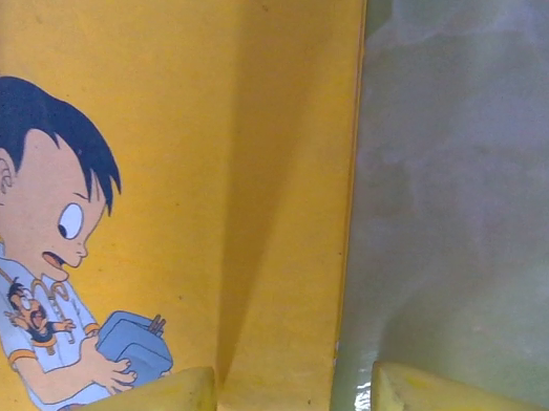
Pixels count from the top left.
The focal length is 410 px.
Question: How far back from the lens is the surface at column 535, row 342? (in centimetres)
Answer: About 7.9 centimetres.

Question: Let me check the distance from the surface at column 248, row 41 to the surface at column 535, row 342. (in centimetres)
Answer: About 8.3 centimetres.

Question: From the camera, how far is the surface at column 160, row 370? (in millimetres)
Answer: About 103 millimetres.

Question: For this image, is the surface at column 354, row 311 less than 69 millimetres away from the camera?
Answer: No.

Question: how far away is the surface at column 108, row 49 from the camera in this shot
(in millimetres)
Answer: About 89 millimetres.

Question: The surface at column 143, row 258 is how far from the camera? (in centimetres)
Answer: About 9.8 centimetres.

